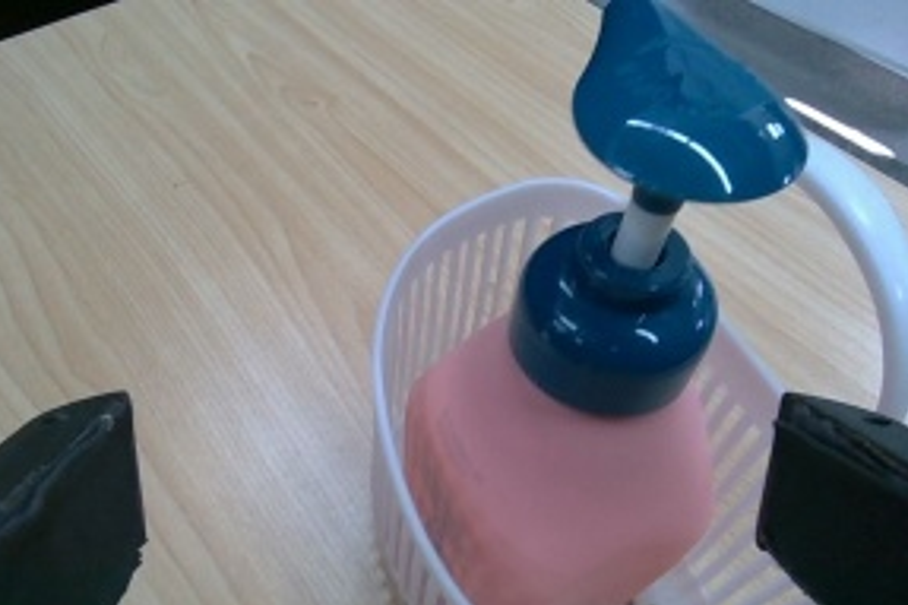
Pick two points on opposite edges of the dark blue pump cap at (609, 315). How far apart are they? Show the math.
Actual size ≈ 3.5 cm
Endpoints: (519, 285), (702, 346)
Apparent size = sqrt((702 - 519)^2 + (346 - 285)^2) = 193 px
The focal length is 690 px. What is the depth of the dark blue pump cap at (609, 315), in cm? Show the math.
Distance = focal length * actual size / apparent size = 690 * 3.5 / 193 = 12.5 cm
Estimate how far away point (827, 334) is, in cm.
29.1
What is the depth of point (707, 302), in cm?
12.7
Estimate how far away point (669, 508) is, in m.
0.153
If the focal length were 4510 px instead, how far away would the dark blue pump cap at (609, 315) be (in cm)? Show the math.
Distance = focal length * actual size / apparent size = 4510 * 3.5 / 193 = 81.8 cm
